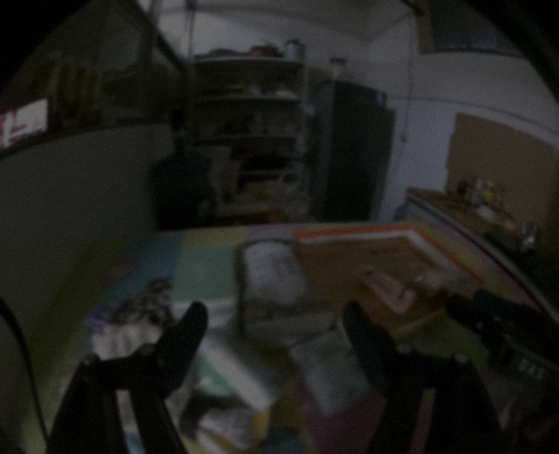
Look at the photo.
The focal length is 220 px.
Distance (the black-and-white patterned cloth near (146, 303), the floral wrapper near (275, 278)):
0.155 m
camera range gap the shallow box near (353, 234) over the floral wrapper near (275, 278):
0.178 m
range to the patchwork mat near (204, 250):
0.249 m
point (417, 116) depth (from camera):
1.509 m
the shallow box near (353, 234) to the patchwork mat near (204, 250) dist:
0.276 m
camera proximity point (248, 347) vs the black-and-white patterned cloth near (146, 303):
point (248, 347)
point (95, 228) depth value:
0.397 m
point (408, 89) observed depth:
1.507 m
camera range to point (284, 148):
2.112 m
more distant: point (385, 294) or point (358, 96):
point (358, 96)
